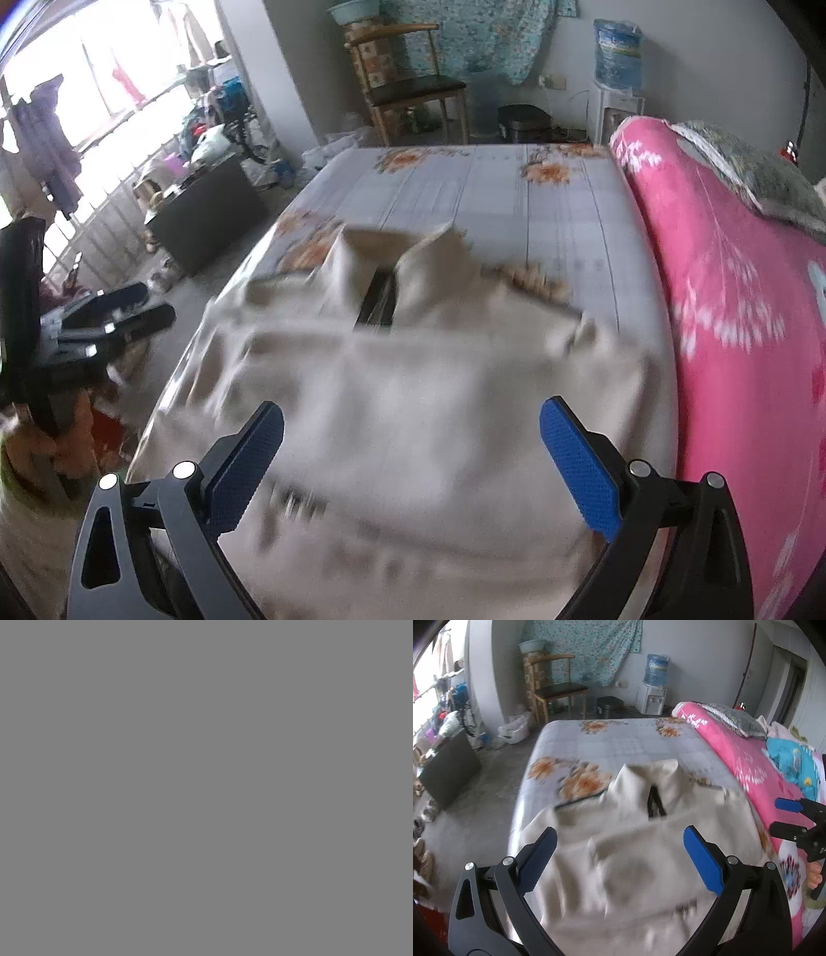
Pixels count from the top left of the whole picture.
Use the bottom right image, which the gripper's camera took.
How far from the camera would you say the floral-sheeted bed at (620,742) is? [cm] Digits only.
46.7
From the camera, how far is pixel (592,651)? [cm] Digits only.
126.6
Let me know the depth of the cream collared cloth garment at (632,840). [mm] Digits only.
250
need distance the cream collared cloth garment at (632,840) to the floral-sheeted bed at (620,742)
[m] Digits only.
0.311
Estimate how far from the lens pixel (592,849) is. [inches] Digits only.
8.8
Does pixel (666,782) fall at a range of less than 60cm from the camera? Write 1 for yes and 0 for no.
1
